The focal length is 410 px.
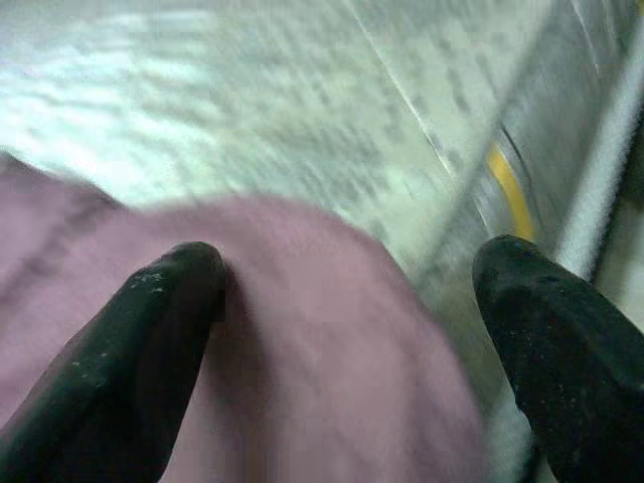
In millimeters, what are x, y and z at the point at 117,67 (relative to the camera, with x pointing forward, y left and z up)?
(384, 200, 165)

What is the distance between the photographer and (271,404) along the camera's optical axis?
91 millimetres

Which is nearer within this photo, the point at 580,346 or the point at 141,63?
the point at 580,346

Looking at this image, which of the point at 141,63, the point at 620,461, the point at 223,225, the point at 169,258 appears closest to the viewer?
the point at 620,461

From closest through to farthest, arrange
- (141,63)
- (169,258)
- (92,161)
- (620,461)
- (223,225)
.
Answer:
(620,461), (169,258), (223,225), (92,161), (141,63)

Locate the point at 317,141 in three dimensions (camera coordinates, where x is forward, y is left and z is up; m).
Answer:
(0.199, 0.005, 0.049)

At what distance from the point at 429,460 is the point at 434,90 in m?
0.16

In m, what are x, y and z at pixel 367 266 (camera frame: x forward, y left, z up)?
(0.112, -0.011, -0.007)

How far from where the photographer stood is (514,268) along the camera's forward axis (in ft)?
0.27

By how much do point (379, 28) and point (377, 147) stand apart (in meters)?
0.10

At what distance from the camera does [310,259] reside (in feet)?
0.37

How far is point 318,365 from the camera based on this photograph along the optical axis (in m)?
0.09

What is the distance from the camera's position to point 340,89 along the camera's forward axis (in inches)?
8.61

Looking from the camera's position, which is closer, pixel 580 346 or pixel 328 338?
pixel 580 346

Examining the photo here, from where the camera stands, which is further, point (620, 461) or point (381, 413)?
point (381, 413)

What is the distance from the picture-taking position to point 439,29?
21.7 centimetres

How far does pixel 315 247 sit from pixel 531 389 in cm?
6.4

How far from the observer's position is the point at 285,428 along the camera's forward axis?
88 millimetres

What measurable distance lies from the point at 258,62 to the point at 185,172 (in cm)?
10.2

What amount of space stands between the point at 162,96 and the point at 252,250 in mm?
244

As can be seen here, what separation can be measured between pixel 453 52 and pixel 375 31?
0.06 metres

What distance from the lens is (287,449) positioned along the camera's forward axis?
0.283ft

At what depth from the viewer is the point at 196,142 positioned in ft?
0.79
